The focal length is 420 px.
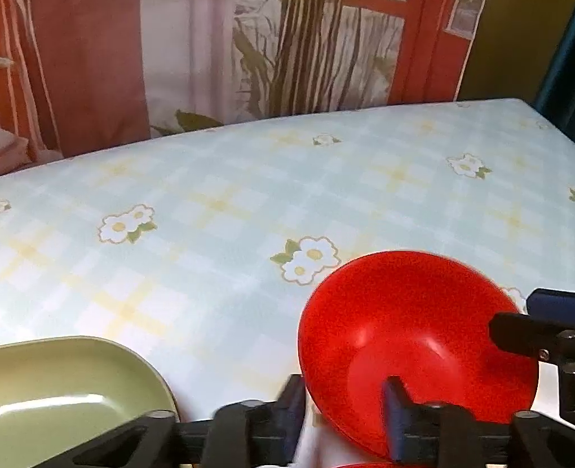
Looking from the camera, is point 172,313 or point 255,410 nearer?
point 255,410

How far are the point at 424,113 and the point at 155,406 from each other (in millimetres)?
417

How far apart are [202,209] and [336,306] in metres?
0.154

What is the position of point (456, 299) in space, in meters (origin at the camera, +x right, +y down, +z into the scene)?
(0.087, 0.033, 0.204)

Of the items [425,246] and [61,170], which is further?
[61,170]

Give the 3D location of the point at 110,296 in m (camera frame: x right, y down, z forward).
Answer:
(-0.116, 0.037, 0.257)

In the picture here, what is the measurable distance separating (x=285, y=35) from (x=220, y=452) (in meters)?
0.426

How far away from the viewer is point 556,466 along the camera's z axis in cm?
5.7

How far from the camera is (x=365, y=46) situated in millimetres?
440

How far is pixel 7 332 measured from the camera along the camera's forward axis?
23.1cm

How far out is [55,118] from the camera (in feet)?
1.342

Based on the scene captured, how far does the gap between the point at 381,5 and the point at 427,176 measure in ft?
0.686

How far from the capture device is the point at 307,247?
29.4cm

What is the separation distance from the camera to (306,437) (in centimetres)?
19.7

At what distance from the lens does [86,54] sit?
14.58 inches

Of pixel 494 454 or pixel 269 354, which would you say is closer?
pixel 494 454

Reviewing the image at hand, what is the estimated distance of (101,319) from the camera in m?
0.245
